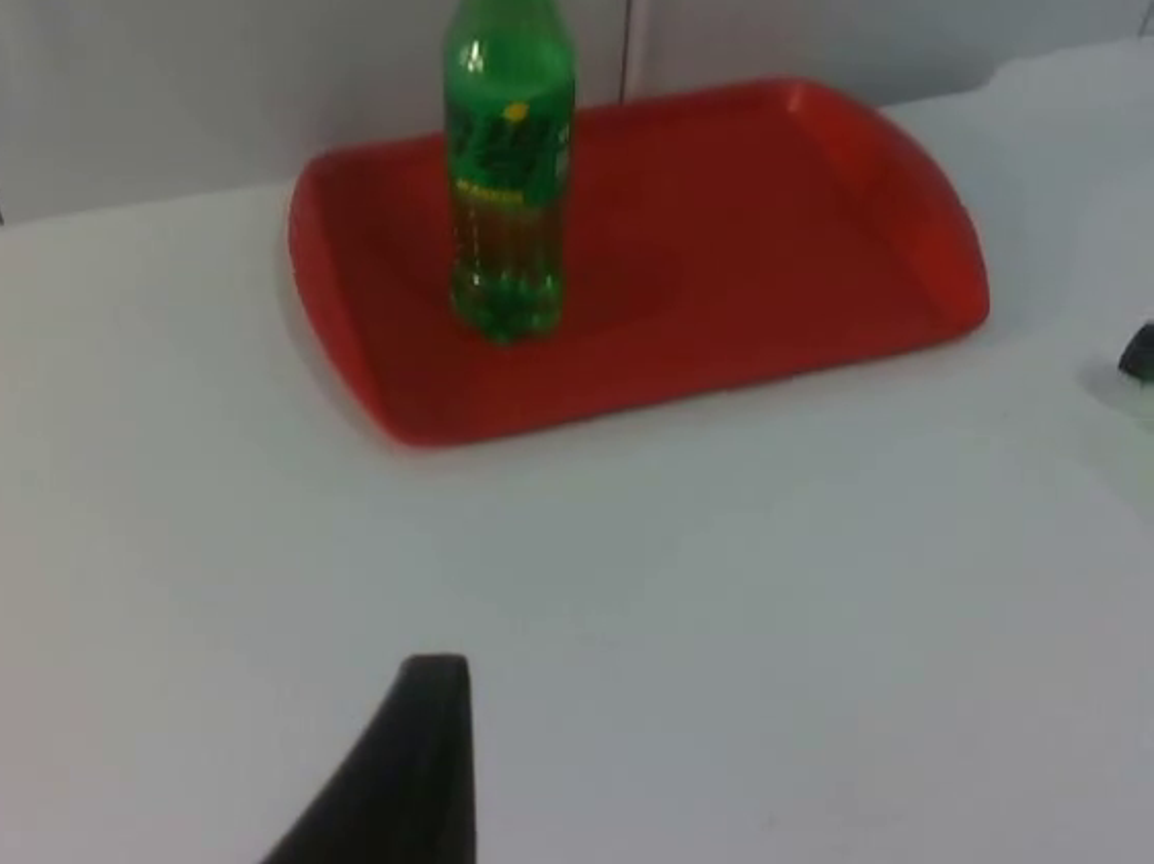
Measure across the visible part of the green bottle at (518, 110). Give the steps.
True span ~ 5.9 cm
Endpoints: (446, 110), (571, 110)
Span in pixels = 571 - 446 = 125 px
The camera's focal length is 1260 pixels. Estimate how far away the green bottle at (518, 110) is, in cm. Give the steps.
Distance from the camera = focal length * true span / span in pixels = 1260 * 5.9 / 125 = 59.5 cm
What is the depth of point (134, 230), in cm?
75.2
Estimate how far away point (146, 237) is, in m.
0.747
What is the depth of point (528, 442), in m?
0.641
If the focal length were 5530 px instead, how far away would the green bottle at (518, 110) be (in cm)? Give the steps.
Distance from the camera = focal length * true span / span in pixels = 5530 * 5.9 / 125 = 261.0 cm
